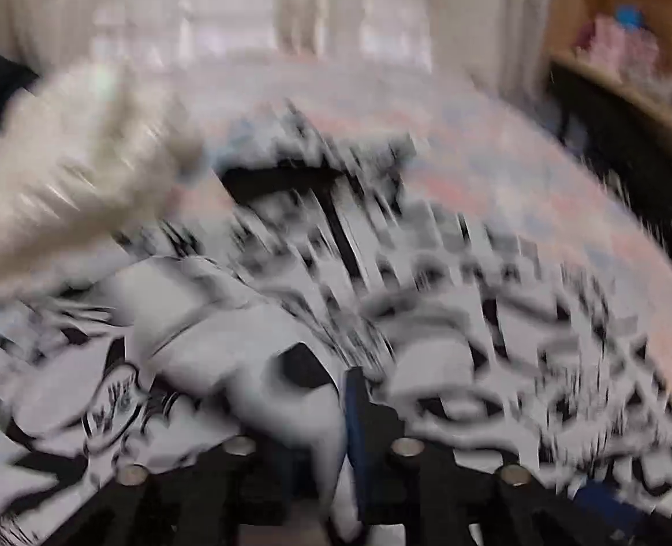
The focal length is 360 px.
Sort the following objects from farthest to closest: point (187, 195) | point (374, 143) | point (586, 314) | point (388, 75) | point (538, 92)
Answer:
point (538, 92) > point (388, 75) > point (374, 143) > point (187, 195) > point (586, 314)

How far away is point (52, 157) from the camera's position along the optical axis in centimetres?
24.3

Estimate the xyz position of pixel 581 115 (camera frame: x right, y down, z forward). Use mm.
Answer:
(806, -521, 872)

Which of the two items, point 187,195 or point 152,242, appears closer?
point 152,242

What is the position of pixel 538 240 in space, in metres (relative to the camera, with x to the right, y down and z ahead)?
(0.283, -0.048, 0.437)

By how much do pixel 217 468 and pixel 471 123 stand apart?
0.82 metres

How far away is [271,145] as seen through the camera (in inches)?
16.79

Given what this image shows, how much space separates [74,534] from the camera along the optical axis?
3.8cm

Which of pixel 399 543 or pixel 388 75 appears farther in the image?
pixel 388 75

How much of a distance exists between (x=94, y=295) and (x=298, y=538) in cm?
26.2

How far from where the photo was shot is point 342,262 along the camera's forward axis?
35.4 centimetres

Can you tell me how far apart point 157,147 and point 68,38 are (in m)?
1.11

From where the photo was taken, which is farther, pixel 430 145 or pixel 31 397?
pixel 430 145

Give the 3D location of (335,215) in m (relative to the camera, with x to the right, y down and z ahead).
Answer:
(0.000, -0.064, 0.391)

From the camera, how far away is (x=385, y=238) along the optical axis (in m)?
0.38

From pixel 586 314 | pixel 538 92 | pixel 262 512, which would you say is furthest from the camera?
pixel 538 92

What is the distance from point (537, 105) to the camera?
3.638 ft

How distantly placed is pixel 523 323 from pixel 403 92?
706mm

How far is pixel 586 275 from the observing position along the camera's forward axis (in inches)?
15.29

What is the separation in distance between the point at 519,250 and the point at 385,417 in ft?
1.27

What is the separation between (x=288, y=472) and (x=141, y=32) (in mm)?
1430

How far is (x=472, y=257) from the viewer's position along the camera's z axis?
0.38m

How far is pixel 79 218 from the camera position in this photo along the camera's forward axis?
26.5 centimetres
